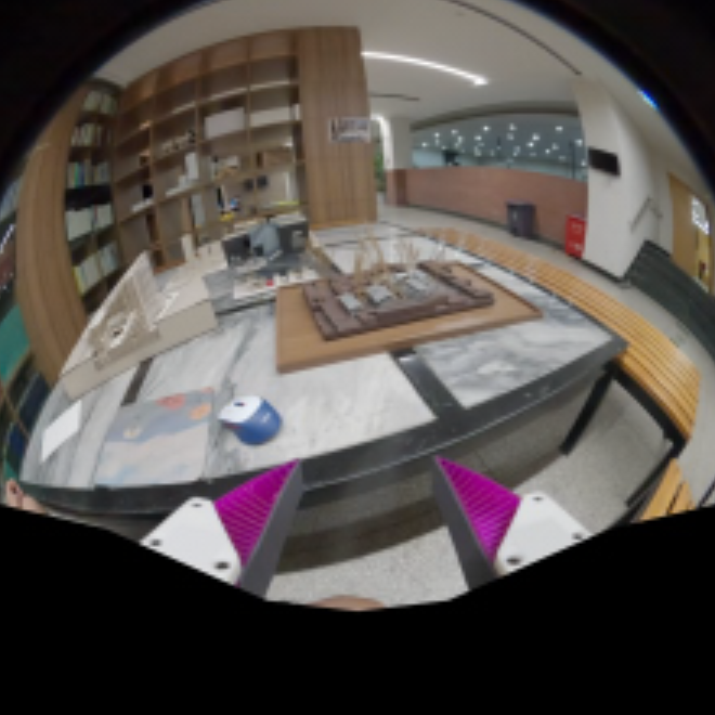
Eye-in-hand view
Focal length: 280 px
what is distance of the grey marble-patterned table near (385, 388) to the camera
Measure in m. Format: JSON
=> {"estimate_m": 0.446}
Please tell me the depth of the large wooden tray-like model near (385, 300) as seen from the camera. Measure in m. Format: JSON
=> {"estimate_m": 0.615}
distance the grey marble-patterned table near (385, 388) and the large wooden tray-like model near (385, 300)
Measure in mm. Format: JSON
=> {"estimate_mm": 242}
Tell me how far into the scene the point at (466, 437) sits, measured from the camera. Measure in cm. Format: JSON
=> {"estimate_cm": 35.0}
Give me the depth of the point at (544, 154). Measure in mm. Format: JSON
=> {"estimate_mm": 3076}
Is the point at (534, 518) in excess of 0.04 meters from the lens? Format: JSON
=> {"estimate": true}
